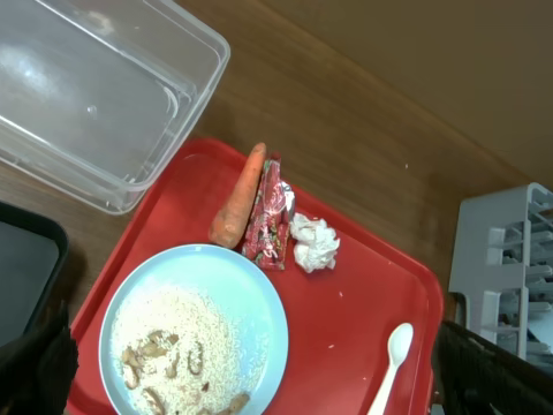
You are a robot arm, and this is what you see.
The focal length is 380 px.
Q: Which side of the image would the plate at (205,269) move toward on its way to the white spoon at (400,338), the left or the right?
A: right
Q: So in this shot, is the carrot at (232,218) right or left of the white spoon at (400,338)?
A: left
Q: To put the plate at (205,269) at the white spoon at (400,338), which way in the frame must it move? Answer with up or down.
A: down
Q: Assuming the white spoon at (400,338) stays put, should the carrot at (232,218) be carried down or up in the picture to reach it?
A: down
